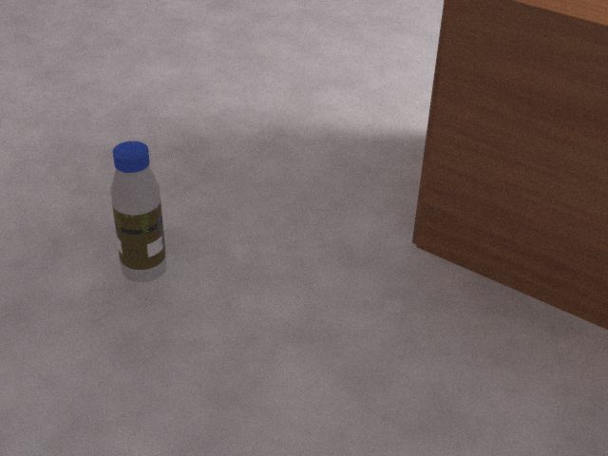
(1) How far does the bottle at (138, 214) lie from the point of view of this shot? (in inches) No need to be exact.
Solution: around 29in
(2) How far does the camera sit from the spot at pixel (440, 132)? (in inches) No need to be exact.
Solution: around 30in
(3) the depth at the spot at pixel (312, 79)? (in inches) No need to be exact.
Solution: around 44in
